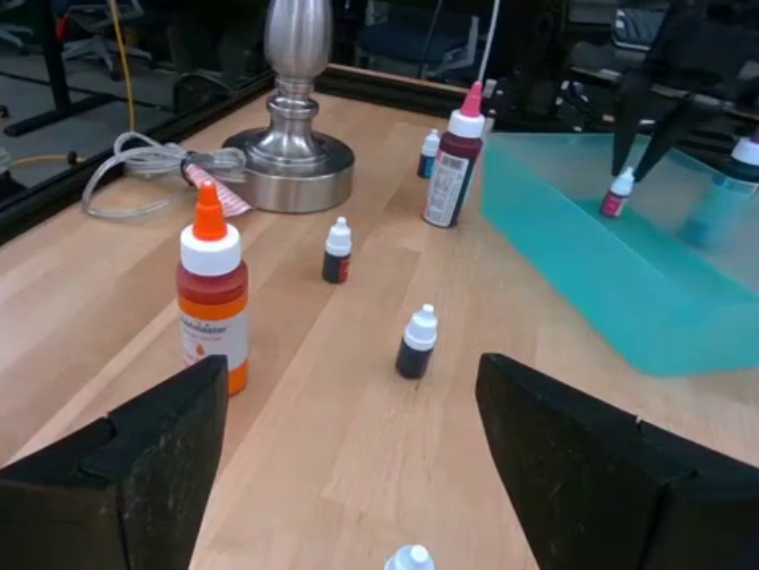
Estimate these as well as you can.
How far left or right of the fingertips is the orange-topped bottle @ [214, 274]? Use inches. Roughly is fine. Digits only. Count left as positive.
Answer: 2
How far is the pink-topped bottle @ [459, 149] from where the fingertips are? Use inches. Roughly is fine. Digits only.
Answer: 14
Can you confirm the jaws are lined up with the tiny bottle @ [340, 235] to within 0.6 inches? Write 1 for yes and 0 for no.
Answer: 0
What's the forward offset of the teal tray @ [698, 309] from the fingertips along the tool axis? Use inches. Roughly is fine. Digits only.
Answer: 7
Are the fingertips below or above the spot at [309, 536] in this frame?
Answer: above
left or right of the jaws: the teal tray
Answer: right
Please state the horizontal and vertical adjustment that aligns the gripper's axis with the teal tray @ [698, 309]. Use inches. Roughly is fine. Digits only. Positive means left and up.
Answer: (-8, -2)
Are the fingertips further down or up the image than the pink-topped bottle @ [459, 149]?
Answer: down
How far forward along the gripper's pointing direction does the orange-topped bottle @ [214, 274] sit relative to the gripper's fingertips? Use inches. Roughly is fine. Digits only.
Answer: 5
